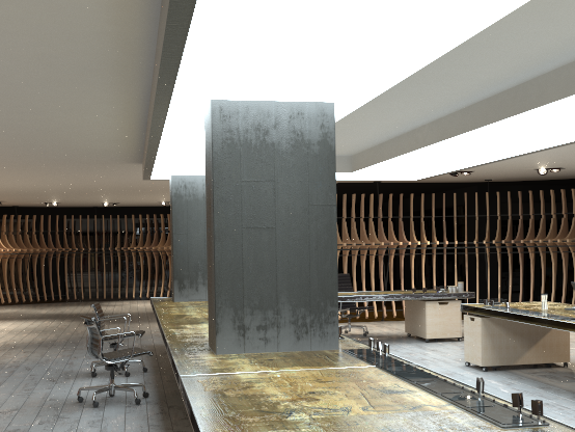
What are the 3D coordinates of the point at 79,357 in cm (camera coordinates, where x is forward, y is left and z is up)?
(1298, 289, -198)

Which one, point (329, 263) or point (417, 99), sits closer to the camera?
point (329, 263)

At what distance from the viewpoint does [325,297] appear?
664 cm

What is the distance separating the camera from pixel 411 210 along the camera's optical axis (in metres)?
18.2

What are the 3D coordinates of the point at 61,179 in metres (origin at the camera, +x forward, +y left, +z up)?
(16.92, 4.03, 0.65)

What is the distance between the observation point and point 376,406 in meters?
4.24

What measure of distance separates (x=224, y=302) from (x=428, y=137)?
395 cm

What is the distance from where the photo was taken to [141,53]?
6.19m

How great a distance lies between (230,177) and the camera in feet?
21.5

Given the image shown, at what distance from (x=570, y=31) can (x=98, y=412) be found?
5430 mm

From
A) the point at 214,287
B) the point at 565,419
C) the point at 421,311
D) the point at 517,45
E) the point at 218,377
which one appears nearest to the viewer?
the point at 218,377

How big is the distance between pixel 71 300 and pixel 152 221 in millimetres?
3628

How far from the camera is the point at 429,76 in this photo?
698 cm

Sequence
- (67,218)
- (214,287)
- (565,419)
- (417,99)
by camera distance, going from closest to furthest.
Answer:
1. (214,287)
2. (565,419)
3. (417,99)
4. (67,218)

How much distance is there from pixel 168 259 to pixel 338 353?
69.2 feet

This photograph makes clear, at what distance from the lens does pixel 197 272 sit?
520 inches

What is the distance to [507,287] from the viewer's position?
22.4 meters

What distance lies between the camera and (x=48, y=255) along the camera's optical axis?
27.0 metres

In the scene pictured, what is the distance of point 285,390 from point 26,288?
25.8 metres

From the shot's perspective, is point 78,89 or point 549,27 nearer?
point 549,27

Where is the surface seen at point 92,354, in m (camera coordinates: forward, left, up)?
(9.31, 1.94, -1.39)

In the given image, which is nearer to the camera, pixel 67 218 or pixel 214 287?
pixel 214 287

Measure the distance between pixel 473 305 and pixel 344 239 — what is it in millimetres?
7282
